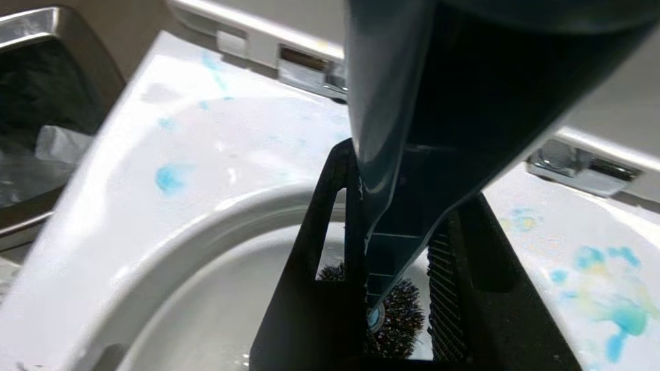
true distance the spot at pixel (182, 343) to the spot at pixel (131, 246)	9.9 centimeters
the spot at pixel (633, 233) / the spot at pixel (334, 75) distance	20.9 centimeters
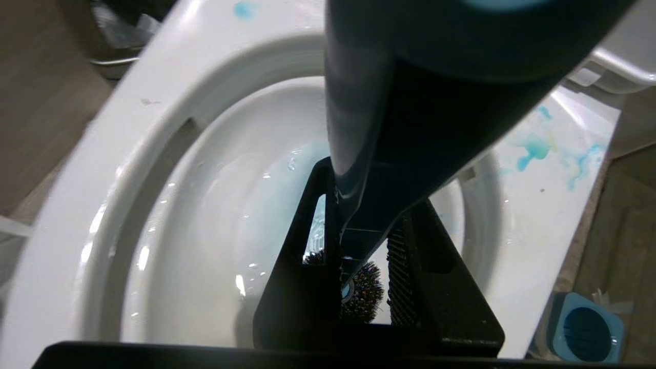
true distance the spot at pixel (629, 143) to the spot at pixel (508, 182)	64.9 centimeters
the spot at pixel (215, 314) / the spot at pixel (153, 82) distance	22.0 centimeters
